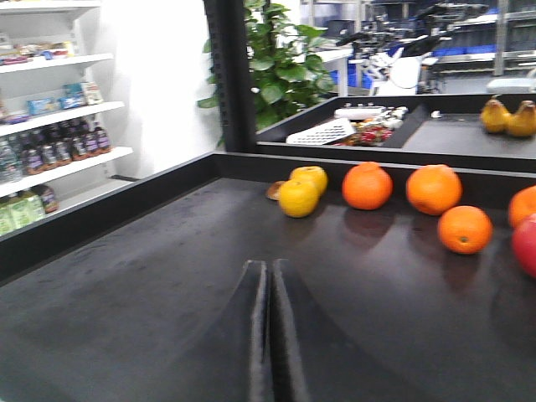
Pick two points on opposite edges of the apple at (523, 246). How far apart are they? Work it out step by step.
Real span ≈ 6.9 cm
Edge pixels: (523, 219), (523, 270)
Apparent span = 270 − 219 = 51 px
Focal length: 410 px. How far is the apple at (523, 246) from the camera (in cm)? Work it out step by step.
Distance = focal length × real span / apparent span = 410 × 6.9 / 51 = 55.5 cm
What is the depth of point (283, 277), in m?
0.10
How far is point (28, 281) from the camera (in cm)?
72.6
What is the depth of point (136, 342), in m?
0.54
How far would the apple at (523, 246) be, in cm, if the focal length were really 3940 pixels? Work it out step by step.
Distance = focal length × real span / apparent span = 3940 × 6.9 / 51 = 533.1 cm
